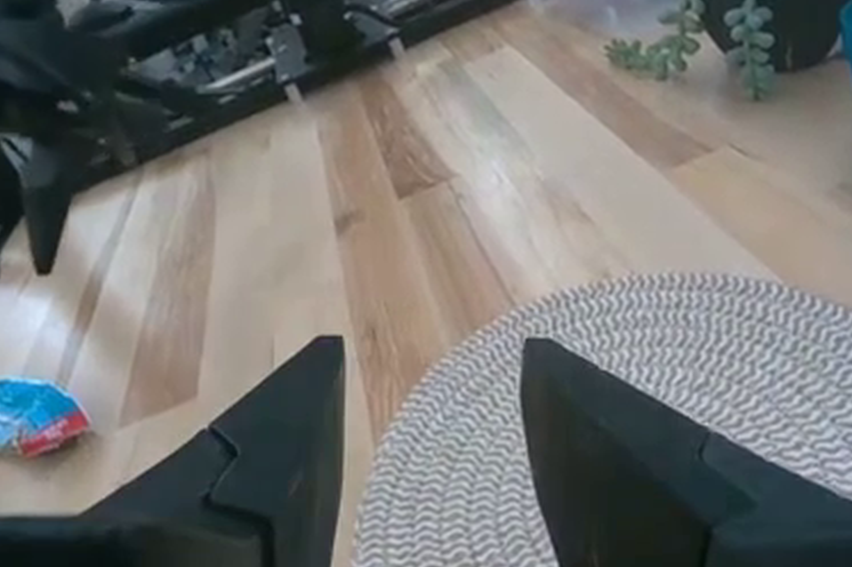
[INFO] the round woven disc approach depth from fingertips: 13 centimetres
[INFO] required lateral move for the round woven disc: right
